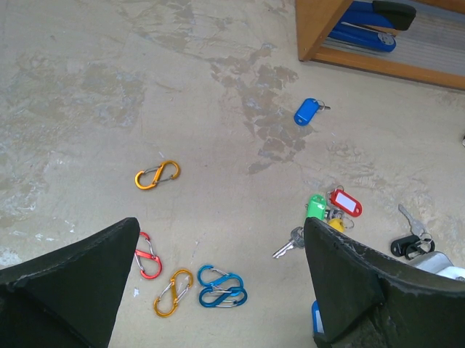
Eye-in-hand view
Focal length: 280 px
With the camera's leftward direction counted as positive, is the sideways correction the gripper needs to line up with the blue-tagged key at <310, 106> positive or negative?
negative
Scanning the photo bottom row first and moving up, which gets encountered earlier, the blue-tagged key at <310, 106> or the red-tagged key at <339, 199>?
the red-tagged key
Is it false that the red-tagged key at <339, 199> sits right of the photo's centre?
no
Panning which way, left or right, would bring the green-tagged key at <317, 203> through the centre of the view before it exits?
right
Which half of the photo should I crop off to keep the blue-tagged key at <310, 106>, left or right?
left
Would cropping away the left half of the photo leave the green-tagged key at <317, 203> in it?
yes
